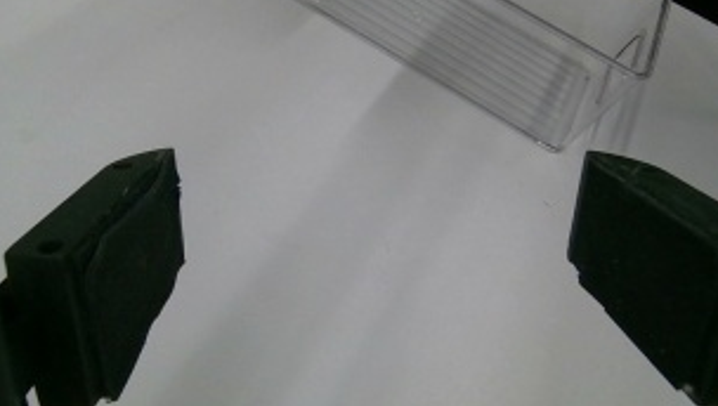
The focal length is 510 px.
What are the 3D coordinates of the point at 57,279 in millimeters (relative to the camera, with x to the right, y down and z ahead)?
(-39, 10, 65)

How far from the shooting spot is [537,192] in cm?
30.3

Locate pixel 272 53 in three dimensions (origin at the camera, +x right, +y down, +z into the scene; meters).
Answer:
(-0.052, -0.090, 0.302)

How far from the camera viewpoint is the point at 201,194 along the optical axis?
24.7cm

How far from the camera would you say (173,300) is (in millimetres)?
220

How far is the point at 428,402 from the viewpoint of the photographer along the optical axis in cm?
22.8

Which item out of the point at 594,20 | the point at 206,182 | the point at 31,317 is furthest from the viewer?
the point at 594,20

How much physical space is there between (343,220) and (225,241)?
0.059 meters

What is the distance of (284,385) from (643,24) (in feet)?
0.962

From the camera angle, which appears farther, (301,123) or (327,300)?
(301,123)

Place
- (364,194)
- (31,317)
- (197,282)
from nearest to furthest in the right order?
1. (31,317)
2. (197,282)
3. (364,194)

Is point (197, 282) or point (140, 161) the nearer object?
point (140, 161)

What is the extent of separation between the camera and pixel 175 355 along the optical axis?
21.0cm

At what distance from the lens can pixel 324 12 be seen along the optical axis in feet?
1.080

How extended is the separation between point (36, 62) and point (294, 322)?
0.189 metres

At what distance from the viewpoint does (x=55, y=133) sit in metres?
0.242

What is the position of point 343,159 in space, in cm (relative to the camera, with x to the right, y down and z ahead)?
(-0.9, -2.4, 27.8)

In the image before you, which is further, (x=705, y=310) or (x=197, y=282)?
(x=197, y=282)

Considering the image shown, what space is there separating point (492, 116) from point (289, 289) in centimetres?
17.3

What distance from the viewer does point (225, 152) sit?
0.261 metres

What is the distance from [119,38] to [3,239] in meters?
0.127

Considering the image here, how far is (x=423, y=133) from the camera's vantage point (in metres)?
0.302

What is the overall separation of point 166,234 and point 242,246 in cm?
15.1
